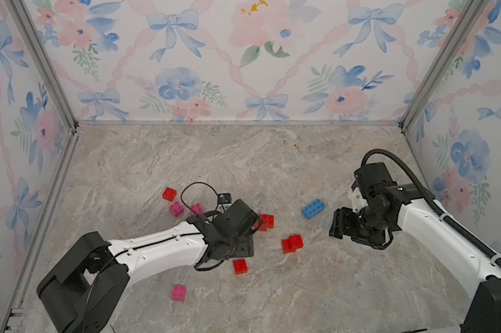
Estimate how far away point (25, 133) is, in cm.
99.1
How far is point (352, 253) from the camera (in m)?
0.936
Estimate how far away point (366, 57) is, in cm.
106.8
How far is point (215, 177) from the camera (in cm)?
108.9
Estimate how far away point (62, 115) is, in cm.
119.2
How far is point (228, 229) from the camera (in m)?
0.678
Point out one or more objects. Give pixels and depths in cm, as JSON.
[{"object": "blue 2x4 lego brick", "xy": [313, 209], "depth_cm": 99.3}]
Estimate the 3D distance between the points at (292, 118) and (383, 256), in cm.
55.8
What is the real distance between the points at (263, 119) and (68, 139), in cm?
70.1
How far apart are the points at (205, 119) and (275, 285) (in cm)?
62.7
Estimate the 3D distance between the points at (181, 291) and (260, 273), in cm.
20.5
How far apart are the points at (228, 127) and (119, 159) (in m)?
0.384
